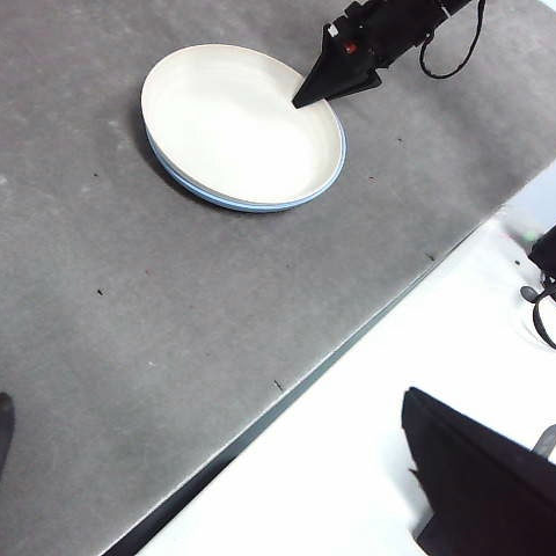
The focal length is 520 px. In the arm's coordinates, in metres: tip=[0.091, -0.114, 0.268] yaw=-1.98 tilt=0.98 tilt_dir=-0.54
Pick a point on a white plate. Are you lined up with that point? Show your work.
White plate: pixel (222, 121)
Spot straight below the gripper: (138, 554)
Offset right in the picture ≈ 0.054 m
Offset up in the picture ≈ 0.386 m
Picture right, in the arm's axes = (cos(yaw), sin(yaw)) = (cos(-1.98), sin(-1.98)) = (-0.398, -0.917)
Picture up, in the arm's axes = (-sin(yaw), cos(yaw)) = (0.917, -0.398)
Move = offset right * picture right + offset up * picture up = 0.054 * (-0.398, -0.917) + 0.386 * (0.917, -0.398) = (0.332, -0.203) m
Goal = tip + move = (0.091, -0.114) + (0.332, -0.203) = (0.423, -0.317) m
Distance to move = sqrt(0.332^2 + (-0.203)^2) = 0.389 m
Lined up (within 0.02 m)? 0.389 >= 0.02, so no
